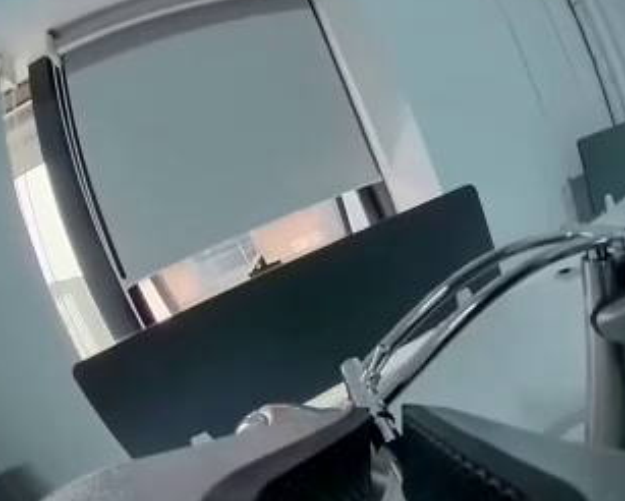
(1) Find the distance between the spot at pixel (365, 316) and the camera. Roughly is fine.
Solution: 532 mm
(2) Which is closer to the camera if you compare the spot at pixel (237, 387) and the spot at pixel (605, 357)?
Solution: the spot at pixel (605, 357)
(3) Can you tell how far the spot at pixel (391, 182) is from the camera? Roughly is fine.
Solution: 832 mm
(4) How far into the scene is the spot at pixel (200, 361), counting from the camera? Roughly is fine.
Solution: 484 mm
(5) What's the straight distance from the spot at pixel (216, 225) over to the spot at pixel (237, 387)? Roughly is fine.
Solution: 401 mm
